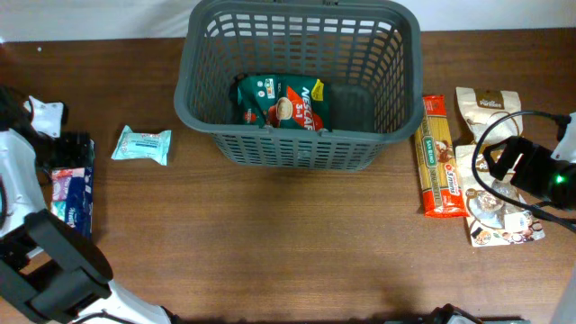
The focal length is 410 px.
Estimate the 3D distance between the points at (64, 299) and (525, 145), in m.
0.633
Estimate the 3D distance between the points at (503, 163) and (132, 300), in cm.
57.6
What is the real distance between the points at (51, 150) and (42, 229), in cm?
30.9
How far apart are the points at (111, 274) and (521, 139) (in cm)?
58.3
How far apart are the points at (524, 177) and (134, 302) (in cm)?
58.9
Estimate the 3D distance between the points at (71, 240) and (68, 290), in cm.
6.1
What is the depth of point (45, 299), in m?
0.468
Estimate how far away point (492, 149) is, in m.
0.642
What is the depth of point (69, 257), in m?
0.463
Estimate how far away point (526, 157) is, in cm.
57.1
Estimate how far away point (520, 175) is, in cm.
57.2
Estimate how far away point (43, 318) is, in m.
0.476
